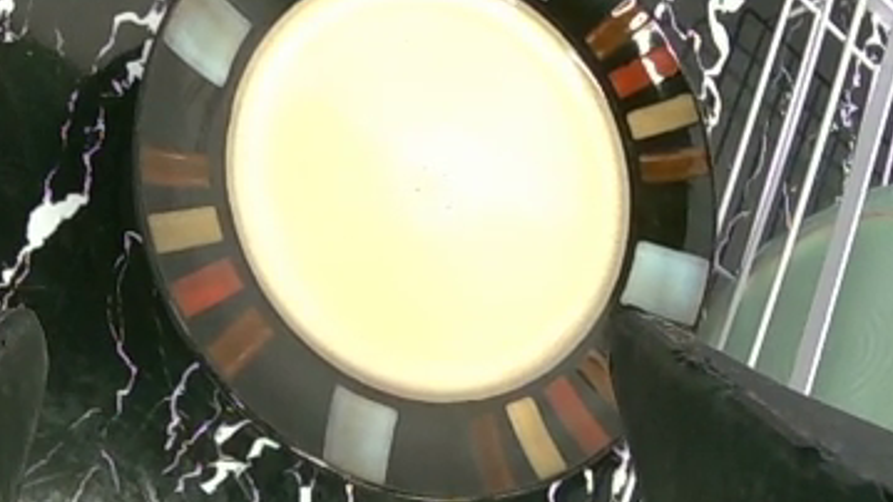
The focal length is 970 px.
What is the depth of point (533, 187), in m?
0.364
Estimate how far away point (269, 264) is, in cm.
31.9
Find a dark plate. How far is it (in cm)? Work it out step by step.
Position in the image: (451, 448)
Endpoints: (167, 17), (611, 307)
Size in the image = √((611 - 167)² + (307 - 17)²) = 530 px
Physical size ≈ 19.1 cm
Depth = focal length × physical size / size in the image = 970 × 19.1 / 530 = 35.0 cm
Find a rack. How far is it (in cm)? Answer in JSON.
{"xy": [827, 125], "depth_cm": 58.9}
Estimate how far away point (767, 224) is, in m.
0.564
